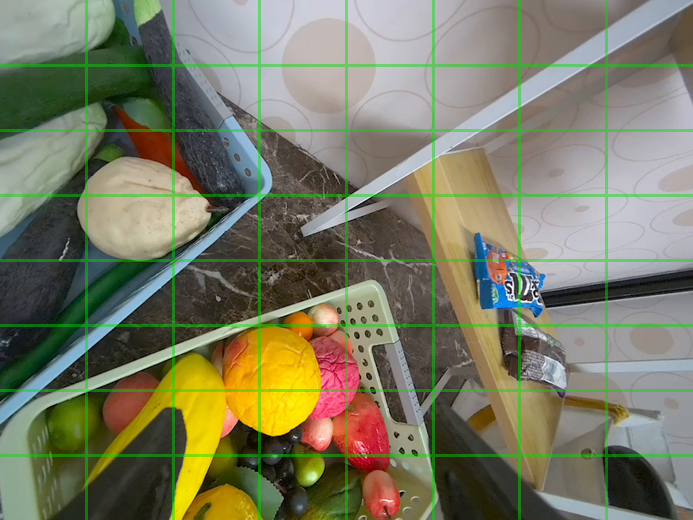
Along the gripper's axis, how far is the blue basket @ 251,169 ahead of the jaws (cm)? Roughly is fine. 21 cm.
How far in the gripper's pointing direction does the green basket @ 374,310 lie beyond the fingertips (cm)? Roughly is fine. 20 cm.
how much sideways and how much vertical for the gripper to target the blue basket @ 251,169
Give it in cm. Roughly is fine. Left 4 cm, up 3 cm.
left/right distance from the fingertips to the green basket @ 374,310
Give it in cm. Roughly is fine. Right 8 cm.
